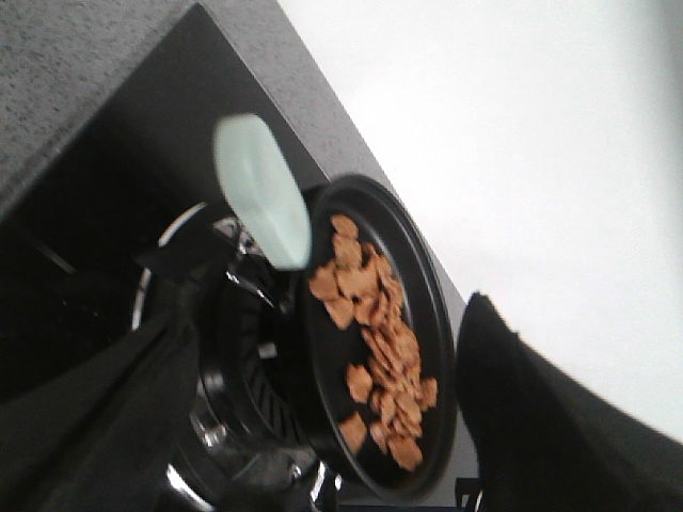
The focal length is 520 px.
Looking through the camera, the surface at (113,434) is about 76 mm away.
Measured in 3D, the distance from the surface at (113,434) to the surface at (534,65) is 432 mm.
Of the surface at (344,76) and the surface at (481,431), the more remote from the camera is the surface at (344,76).
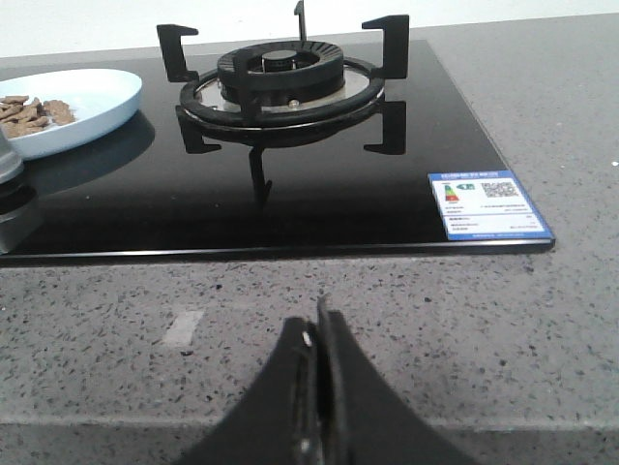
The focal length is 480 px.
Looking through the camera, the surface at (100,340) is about 195 mm away.
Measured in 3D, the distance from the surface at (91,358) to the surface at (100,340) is 10 mm.
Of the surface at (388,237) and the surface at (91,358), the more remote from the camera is the surface at (388,237).
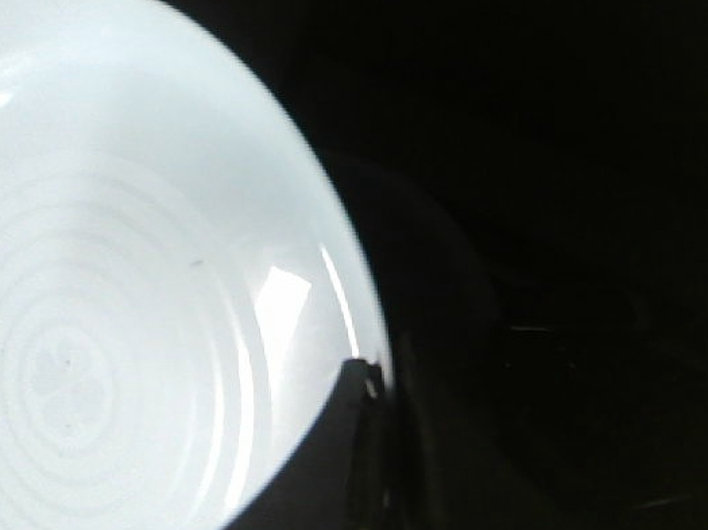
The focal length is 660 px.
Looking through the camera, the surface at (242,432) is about 140 mm away.
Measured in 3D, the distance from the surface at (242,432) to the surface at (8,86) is 90 mm.
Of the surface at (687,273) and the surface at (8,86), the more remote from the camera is the surface at (687,273).
